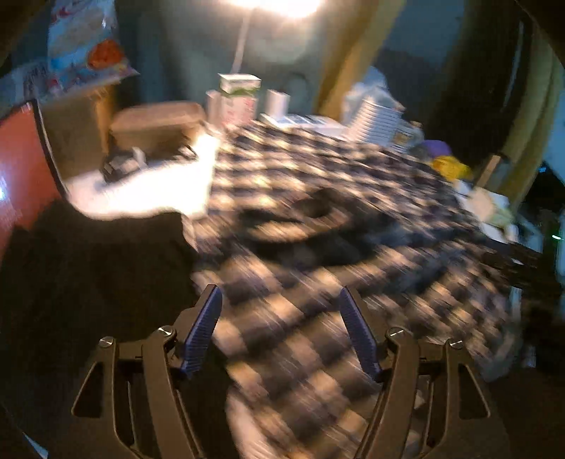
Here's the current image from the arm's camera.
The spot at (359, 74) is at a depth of 36.7 centimeters.
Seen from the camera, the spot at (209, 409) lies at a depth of 10.6 centimeters.
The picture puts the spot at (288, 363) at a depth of 14.0 centimeters.
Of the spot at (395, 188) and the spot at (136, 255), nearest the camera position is the spot at (136, 255).
